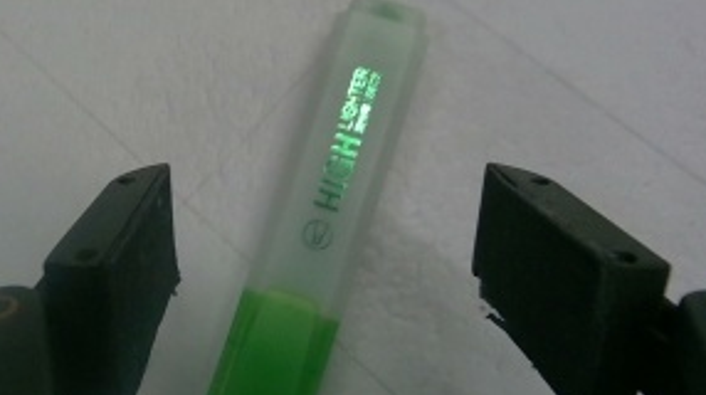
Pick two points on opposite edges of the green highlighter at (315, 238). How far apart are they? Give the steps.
Physical span ≈ 2.1 cm
Opposite edges: (270, 225), (355, 251)
Apparent span = √((355 - 270)² + (251 - 225)²) = 89 px
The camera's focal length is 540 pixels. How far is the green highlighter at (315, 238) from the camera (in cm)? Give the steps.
Distance from the camera = focal length · physical span / apparent span = 540 · 2.1 / 89 = 12.7 cm
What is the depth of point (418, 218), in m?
0.14
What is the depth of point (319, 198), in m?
0.13
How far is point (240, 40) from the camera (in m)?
0.15
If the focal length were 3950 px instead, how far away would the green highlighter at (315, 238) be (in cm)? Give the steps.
Distance from the camera = focal length · physical span / apparent span = 3950 · 2.1 / 89 = 93.2 cm
